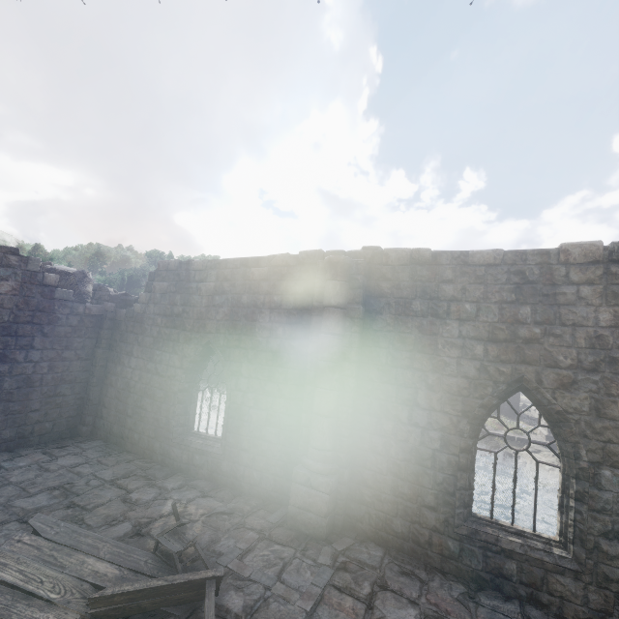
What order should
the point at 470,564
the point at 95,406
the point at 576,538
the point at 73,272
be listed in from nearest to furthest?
the point at 576,538
the point at 470,564
the point at 95,406
the point at 73,272

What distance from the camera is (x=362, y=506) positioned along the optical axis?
7.38 meters

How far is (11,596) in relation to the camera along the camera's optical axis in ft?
14.5

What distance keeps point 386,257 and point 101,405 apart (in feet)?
38.4

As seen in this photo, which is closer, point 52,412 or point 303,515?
point 303,515

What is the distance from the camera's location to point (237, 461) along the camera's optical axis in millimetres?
8984

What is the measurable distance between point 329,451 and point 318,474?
56 cm

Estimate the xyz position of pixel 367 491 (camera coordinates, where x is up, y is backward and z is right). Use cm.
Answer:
(-435, -738, 137)

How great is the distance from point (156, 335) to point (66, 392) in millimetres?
3918

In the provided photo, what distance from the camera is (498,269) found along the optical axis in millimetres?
6738

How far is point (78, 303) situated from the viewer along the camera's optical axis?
37.3 feet

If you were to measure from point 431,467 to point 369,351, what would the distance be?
285 cm

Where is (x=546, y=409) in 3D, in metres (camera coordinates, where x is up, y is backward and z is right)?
(-1.98, -6.12, 4.69)

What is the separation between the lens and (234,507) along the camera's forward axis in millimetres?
8039

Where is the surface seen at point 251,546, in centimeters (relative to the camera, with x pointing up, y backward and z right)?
(-506, -660, -123)

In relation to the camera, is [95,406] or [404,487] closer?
[404,487]

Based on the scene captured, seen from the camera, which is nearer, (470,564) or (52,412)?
(470,564)

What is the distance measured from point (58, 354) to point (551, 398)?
14362 millimetres

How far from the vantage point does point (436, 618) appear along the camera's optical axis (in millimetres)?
5316

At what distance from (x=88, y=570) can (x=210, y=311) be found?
6476 millimetres

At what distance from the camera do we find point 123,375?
11.5 meters

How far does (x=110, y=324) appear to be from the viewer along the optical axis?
39.6 feet

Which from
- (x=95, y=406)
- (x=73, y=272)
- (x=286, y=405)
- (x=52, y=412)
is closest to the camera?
(x=286, y=405)
